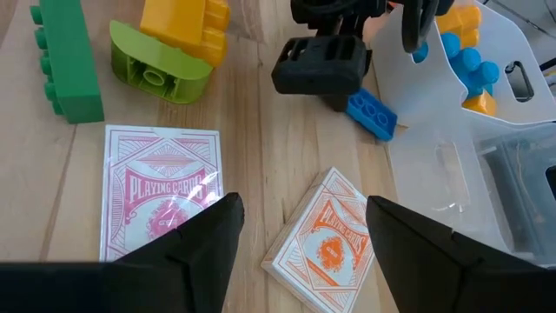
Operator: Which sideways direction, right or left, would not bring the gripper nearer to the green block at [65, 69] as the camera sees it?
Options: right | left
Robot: right
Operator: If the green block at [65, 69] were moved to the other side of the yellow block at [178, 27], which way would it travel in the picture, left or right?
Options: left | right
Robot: right
